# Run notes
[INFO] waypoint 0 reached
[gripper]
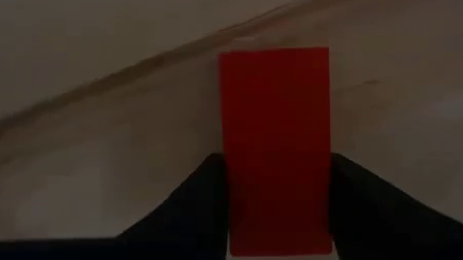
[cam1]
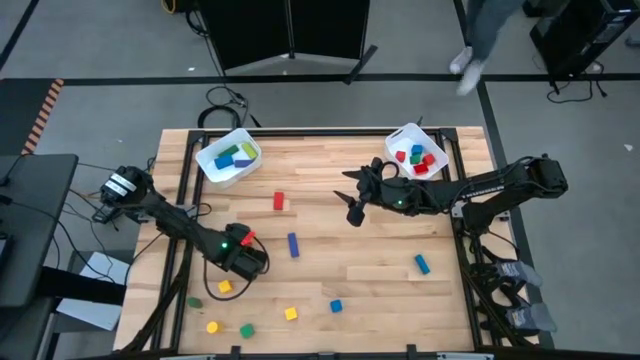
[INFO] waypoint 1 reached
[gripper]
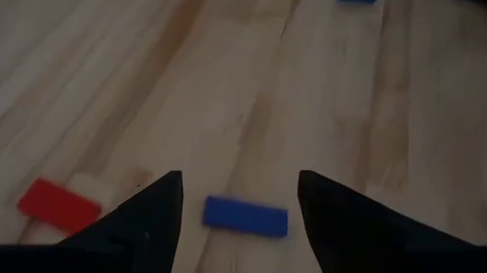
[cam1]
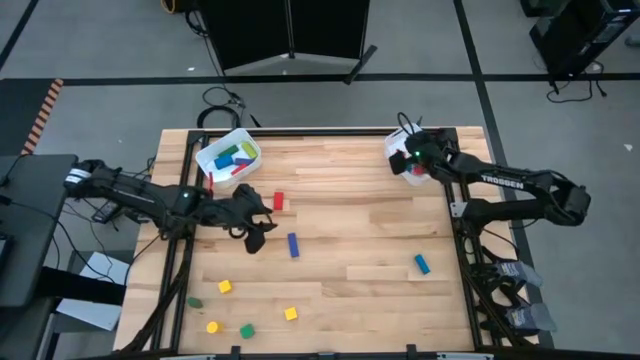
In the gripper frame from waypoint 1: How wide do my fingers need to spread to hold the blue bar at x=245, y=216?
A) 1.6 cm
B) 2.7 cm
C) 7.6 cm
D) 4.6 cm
B)
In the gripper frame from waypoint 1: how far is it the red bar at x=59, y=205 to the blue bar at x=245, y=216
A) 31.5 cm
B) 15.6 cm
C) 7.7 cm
B)
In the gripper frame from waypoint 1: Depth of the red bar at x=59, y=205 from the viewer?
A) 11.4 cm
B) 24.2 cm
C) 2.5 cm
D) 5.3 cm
B)
